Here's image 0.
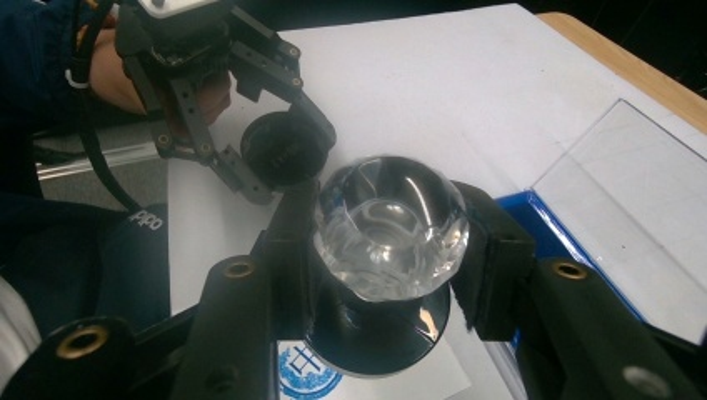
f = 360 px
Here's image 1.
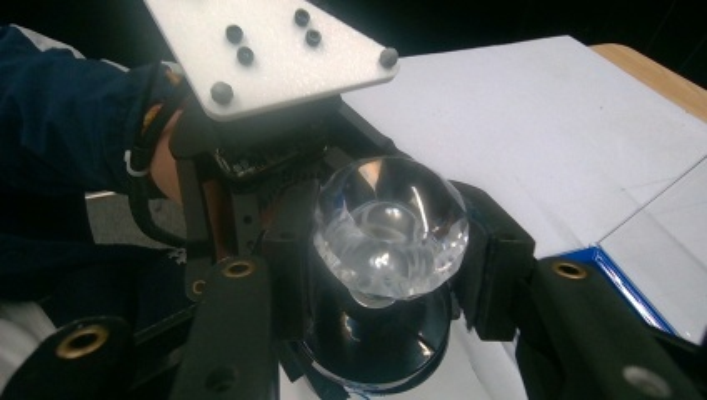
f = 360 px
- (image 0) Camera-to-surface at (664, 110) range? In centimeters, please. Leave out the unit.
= 38.1
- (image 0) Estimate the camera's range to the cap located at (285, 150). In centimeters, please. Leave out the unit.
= 22.2
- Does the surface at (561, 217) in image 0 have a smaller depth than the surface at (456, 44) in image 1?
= Yes.
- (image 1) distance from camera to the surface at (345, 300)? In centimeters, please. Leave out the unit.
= 8.9
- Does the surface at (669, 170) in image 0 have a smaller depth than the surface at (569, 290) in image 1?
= No.
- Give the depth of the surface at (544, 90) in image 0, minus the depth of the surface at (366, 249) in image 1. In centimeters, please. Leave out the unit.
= 31.6
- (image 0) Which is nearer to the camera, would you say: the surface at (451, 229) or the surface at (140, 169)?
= surface at (451, 229)
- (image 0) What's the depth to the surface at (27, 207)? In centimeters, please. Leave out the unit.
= 26.6
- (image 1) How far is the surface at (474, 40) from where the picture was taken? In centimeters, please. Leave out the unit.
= 129.8
